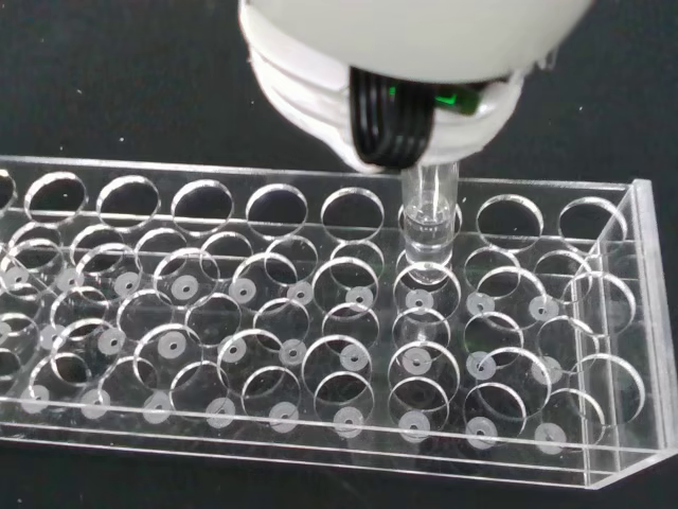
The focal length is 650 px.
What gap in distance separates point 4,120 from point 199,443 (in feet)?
0.614

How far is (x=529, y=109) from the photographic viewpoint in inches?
11.85

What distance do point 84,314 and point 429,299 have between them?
0.138 metres

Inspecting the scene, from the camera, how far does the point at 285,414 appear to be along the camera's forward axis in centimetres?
24.1

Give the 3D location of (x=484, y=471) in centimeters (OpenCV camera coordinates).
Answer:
(5.0, 7.6, 22.9)

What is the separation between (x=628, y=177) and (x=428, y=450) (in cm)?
14.8

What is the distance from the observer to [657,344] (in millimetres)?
175

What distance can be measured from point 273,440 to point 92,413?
0.070 m

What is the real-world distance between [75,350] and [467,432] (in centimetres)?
15.4

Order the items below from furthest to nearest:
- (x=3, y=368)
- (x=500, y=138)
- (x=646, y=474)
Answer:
(x=500, y=138)
(x=3, y=368)
(x=646, y=474)

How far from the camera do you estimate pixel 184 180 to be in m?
0.230

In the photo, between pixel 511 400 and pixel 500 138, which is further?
pixel 500 138

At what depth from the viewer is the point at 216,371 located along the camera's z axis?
0.249 m

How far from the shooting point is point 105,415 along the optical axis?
24.5 cm

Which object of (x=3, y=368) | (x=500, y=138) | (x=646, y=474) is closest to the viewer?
(x=646, y=474)

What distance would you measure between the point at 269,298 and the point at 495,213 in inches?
4.02

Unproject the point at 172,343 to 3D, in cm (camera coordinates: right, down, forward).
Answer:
(-6.7, 3.4, 25.5)

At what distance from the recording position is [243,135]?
30.2 centimetres

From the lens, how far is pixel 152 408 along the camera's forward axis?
244mm

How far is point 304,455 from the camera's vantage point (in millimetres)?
235

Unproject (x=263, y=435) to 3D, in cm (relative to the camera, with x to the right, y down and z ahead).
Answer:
(-2.9, 6.6, 23.9)

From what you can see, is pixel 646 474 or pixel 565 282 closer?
pixel 646 474
